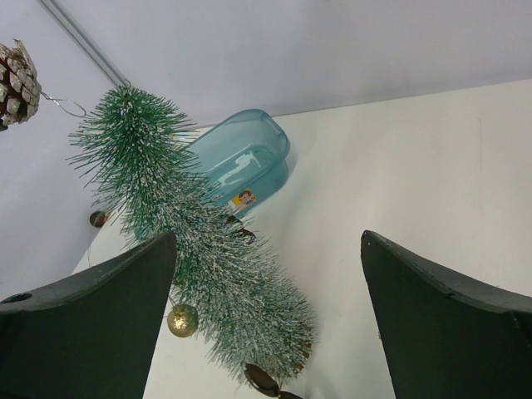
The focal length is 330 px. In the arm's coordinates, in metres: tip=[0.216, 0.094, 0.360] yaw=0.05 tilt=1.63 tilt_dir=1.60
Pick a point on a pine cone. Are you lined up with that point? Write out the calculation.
Pine cone: at (19, 85)
Going straight down, the gripper lands at: (394, 397)
Offset right in the picture ≈ -0.099 m
Offset up in the picture ≈ 0.068 m
Picture right, in the arm's axes = (cos(yaw), sin(yaw)) = (cos(0.05), sin(0.05)) = (0.999, 0.050)
Picture up, in the arm's axes = (-sin(yaw), cos(yaw)) = (-0.050, 0.999)
Move = offset right × picture right + offset up × picture up = -0.099 × (0.999, 0.050) + 0.068 × (-0.050, 0.999) = (-0.102, 0.063) m
Goal = tip + move = (0.216, 0.094) + (-0.102, 0.063) = (0.114, 0.157) m
Distance to move = √((-0.102)² + 0.063²) = 0.120 m
Lined up (within 0.02 m)? 0.120 ≥ 0.02, so no
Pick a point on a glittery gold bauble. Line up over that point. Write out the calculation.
Glittery gold bauble: at (181, 319)
Going straight down, the gripper lands at: (394, 397)
Offset right in the picture ≈ -0.194 m
Offset up in the picture ≈ 0.064 m
Picture right, in the arm's axes = (cos(yaw), sin(yaw)) = (cos(0.05), sin(0.05)) = (0.999, 0.050)
Picture up, in the arm's axes = (-sin(yaw), cos(yaw)) = (-0.050, 0.999)
Move = offset right × picture right + offset up × picture up = -0.194 × (0.999, 0.050) + 0.064 × (-0.050, 0.999) = (-0.197, 0.054) m
Goal = tip + move = (0.216, 0.094) + (-0.197, 0.054) = (0.019, 0.148) m
Distance to move = √((-0.197)² + 0.054²) = 0.204 m
Lined up already (within 0.02 m)? 0.204 ≥ 0.02, so no
